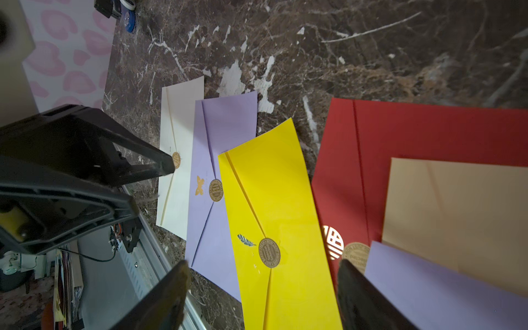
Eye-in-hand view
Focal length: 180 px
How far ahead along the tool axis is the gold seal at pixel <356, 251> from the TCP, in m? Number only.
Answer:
0.037
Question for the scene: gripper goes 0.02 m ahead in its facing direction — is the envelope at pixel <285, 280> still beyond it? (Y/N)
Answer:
Y
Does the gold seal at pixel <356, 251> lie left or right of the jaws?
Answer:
right
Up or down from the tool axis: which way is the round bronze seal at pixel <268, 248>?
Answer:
down
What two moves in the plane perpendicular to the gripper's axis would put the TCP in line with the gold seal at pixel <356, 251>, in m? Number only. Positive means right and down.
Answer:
(0.072, 0.030)
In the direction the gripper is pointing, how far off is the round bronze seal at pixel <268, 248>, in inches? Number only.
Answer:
2.8
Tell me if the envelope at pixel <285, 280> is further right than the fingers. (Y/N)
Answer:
Y
